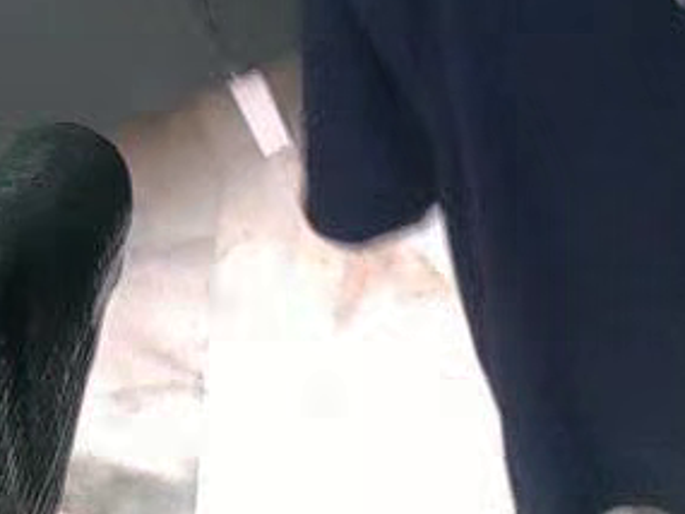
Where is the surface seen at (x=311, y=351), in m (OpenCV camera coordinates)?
(-0.031, 0.093, 0.975)

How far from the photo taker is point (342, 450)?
0.909 metres

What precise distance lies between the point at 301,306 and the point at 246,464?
0.561 ft

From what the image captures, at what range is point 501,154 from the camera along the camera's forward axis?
1.103 feet

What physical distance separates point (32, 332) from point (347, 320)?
0.913 m

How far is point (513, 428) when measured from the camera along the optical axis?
21.52 inches

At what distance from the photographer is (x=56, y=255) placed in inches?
3.15

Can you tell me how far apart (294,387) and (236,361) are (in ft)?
0.237

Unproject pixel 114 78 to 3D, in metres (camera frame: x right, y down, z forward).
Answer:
(-0.210, -0.164, 0.880)

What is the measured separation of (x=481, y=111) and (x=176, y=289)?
0.783 m

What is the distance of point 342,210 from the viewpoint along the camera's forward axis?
0.429m

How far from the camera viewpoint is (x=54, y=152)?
3.64 inches

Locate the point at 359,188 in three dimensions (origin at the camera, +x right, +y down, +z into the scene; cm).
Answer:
(0.7, -2.9, 41.3)

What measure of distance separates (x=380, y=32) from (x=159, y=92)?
62.0 cm

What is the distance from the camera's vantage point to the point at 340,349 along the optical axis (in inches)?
38.13

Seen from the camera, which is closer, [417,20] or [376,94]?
[417,20]

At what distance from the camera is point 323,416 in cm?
93.3

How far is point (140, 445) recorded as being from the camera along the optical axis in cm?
97.0

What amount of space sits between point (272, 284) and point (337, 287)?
72mm
